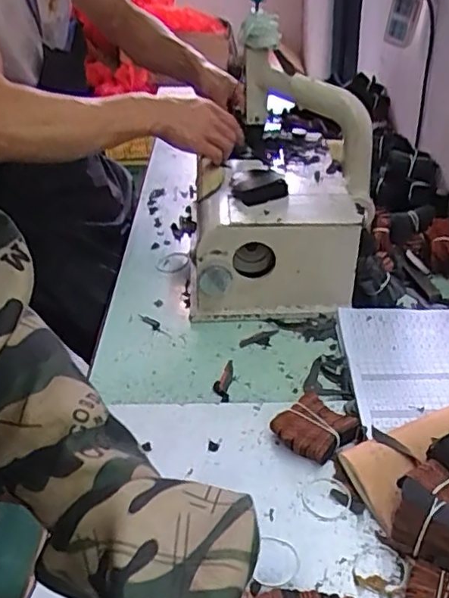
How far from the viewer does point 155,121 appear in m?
0.862

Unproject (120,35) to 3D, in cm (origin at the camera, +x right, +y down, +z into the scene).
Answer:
(-17.4, -44.0, 109.7)

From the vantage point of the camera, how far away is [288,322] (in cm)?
84.5

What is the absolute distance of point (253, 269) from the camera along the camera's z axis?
0.855 meters

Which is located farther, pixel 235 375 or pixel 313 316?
pixel 313 316

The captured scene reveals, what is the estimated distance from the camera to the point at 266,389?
740 mm

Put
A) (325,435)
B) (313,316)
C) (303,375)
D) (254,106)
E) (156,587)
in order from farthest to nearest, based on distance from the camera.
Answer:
(254,106) > (313,316) > (303,375) > (325,435) > (156,587)

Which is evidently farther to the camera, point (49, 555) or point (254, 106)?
point (254, 106)

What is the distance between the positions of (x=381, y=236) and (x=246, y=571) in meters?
0.766

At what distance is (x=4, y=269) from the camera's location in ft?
1.129

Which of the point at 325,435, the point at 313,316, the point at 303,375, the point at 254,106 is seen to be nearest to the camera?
the point at 325,435

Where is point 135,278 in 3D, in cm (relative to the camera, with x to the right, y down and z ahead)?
(-13.5, -2.8, 94.8)

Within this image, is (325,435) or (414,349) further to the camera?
(414,349)

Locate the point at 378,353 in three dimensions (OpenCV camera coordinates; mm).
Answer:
(203, 72, 773)

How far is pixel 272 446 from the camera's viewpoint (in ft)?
2.144

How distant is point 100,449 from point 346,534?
339 millimetres

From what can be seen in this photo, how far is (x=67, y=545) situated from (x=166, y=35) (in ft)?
3.234

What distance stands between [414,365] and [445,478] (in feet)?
0.780

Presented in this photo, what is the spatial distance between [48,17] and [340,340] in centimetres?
62.1

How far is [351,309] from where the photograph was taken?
844 millimetres

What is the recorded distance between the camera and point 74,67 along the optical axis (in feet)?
3.255

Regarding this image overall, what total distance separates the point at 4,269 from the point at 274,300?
54.2 centimetres

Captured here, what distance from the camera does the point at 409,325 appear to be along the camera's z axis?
0.810 m
